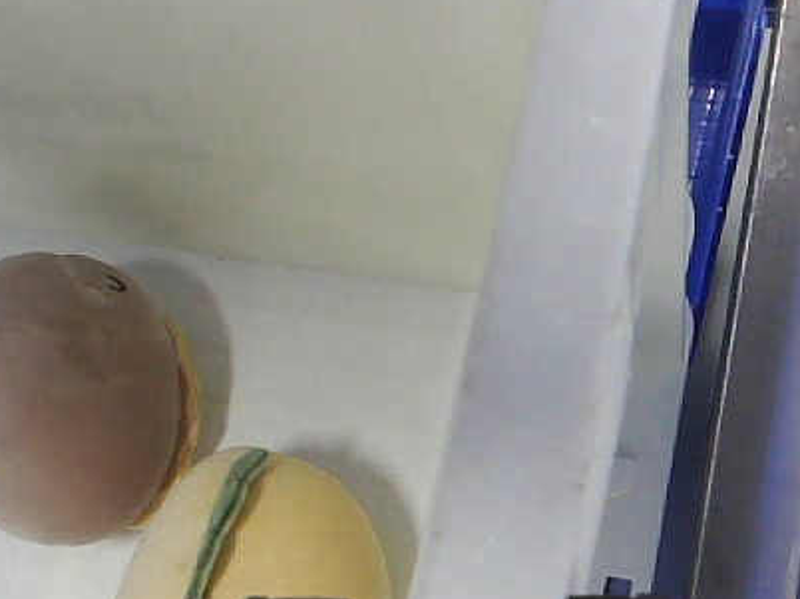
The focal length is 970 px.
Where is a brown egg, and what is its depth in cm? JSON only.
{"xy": [60, 381], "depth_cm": 28.0}
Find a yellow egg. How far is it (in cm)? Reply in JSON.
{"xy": [303, 540], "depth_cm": 26.1}
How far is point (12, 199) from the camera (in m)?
0.362
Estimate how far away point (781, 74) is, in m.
0.382
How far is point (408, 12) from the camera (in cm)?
17.4
